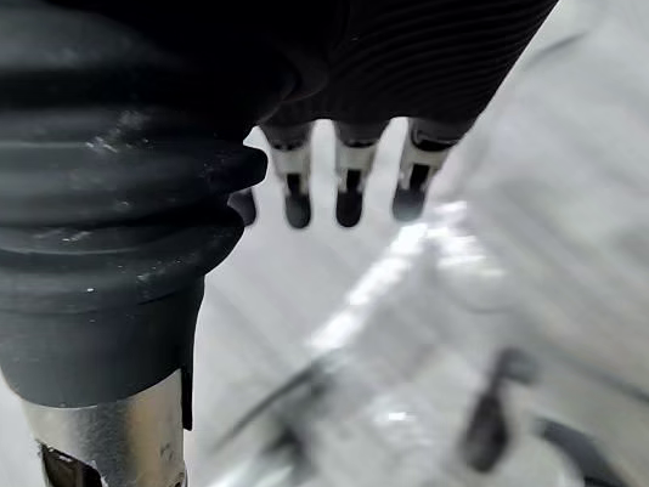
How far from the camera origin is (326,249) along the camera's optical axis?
61.9cm

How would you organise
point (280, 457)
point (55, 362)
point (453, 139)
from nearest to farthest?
point (55, 362) → point (453, 139) → point (280, 457)

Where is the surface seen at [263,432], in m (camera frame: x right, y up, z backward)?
(-0.097, -0.299, -0.564)

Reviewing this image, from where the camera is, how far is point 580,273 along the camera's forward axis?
60.0 cm

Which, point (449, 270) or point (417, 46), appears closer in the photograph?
point (417, 46)

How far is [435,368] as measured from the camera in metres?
0.577

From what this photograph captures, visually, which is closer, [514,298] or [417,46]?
[417,46]

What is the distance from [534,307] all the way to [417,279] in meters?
0.178

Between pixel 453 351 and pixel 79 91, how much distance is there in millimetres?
616

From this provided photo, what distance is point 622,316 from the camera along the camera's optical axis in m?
0.583

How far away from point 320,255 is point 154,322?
0.563 metres

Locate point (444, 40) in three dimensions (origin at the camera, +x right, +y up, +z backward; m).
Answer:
(0.020, 0.033, -0.064)

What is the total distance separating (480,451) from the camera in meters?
0.549

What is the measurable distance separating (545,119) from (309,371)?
572 millimetres

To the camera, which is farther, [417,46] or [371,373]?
[371,373]

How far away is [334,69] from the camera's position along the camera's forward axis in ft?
0.221

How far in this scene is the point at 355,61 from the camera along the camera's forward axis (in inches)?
2.60

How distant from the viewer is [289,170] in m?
0.130

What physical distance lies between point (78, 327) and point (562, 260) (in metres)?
0.689

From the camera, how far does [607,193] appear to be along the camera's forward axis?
0.624m

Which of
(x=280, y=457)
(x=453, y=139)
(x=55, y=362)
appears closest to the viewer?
(x=55, y=362)

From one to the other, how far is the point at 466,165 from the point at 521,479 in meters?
0.485

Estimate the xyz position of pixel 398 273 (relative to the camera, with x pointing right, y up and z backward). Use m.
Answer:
(0.120, -0.051, -0.611)
